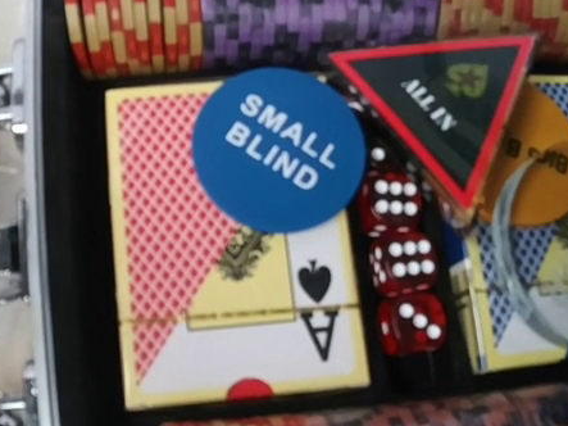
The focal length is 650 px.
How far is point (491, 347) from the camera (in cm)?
17.5
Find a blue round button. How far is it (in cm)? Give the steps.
Position in the image: (280, 148)
Endpoints: (217, 89), (339, 211)
Size in the image = √((339 − 217)² + (211 − 89)²) = 173 px
Real size ≈ 4.8 cm
Distance = focal length × real size / size in the image = 650 × 4.8 / 173 = 18.0 cm
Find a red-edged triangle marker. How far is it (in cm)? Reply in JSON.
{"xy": [445, 96], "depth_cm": 17.2}
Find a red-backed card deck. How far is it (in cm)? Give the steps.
Position in the image: (236, 312)
Endpoints: (114, 250), (348, 227)
Size in the image = √((348 − 114)² + (250 − 227)²) = 235 px
Real size ≈ 6.4 cm
Distance = focal length × real size / size in the image = 650 × 6.4 / 235 = 17.7 cm
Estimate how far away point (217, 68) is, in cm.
18.8
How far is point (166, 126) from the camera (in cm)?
18.0
